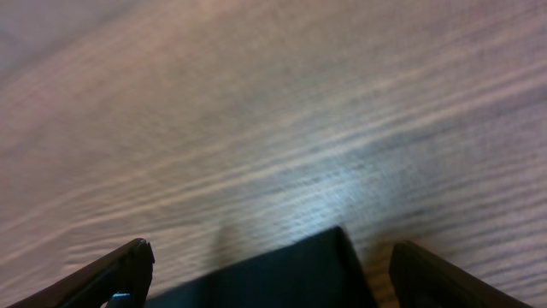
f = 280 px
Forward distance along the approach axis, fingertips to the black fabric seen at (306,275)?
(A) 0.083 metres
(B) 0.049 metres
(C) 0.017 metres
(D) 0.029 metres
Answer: C
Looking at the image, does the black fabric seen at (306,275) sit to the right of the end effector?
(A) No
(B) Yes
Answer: B
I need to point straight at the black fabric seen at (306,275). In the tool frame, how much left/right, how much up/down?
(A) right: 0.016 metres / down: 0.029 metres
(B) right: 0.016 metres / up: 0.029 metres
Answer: A
